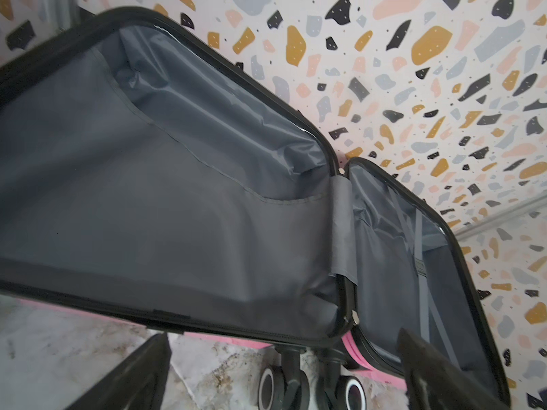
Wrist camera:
Question: How far off is the spot at (490, 259) from whoever took this picture? I need it in millimeters. Roughly is fine. Return JSON.
Answer: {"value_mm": 714}

Question: Along the viewing direction, how far away is the spot at (32, 78)? I need it in millimeters. Roughly is fine. Return JSON.
Answer: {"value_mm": 246}

Question: Which is at less depth: the spot at (72, 77) or the spot at (114, 356)? Return JSON.
Answer: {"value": "spot at (114, 356)"}

Question: Depth-wise, which is further back, the spot at (188, 32) or the spot at (76, 300)? Return JSON.
Answer: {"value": "spot at (188, 32)"}

Question: Need depth of the spot at (367, 276) from the camera. I need it in millimeters. Roughly is fine. Return JSON.
Answer: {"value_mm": 484}

